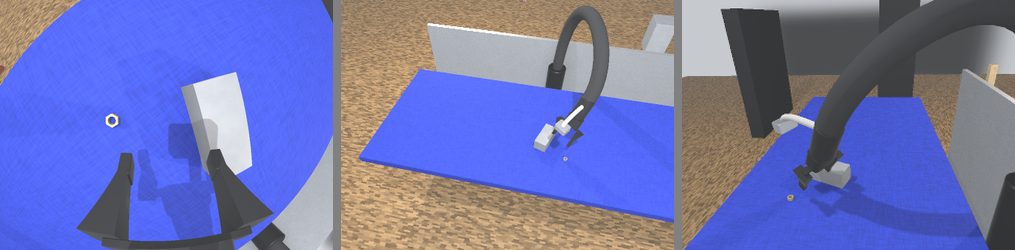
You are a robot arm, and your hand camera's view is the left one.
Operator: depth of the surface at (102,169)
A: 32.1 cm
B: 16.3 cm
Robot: B
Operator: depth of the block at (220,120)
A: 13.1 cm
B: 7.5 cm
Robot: A
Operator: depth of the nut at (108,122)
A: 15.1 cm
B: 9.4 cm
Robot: A
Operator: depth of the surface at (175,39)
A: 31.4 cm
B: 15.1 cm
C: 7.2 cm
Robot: B
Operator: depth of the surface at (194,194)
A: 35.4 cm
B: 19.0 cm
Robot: B
